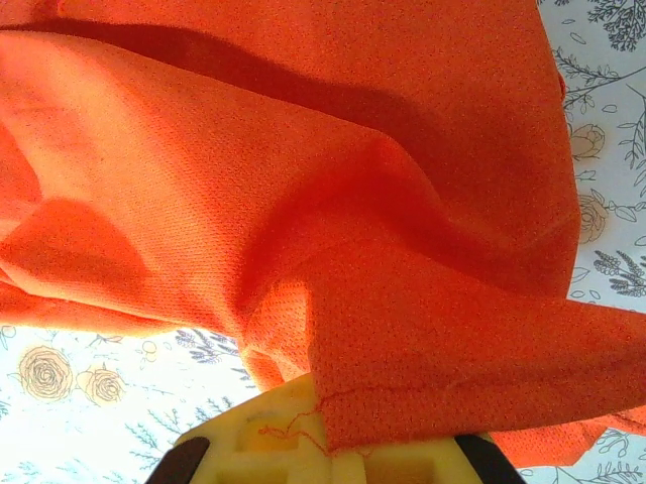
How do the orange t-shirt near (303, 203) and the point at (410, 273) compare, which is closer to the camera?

The point at (410, 273)

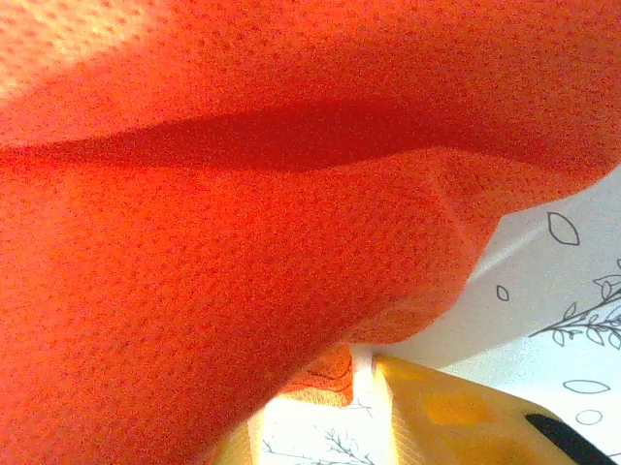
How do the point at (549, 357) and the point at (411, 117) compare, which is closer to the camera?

The point at (411, 117)

